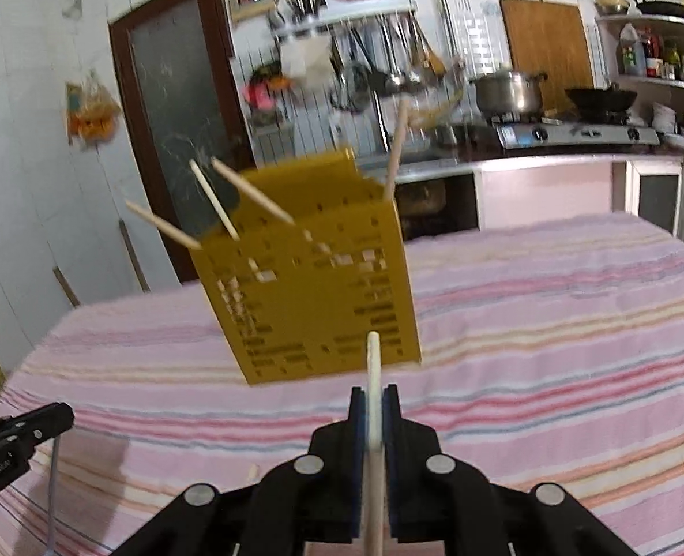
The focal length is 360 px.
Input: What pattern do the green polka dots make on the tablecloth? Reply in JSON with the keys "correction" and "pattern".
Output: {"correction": "The tablecloth has no green polka dots.", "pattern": "stripes in pink, orange, blue and other colours"}
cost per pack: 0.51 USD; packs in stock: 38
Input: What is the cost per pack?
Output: The cost per pack is 0.51 USD.
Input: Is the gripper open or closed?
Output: Closed on a thin stick
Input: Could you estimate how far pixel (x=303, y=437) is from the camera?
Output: 9.0 in
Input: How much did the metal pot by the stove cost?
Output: The photo can't tell me what the pot cost.
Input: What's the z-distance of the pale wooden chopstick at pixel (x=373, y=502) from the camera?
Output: 3.8 in
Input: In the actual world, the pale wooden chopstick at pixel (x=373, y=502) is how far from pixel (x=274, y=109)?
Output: 60.6 in
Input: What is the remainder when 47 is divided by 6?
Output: It's 5
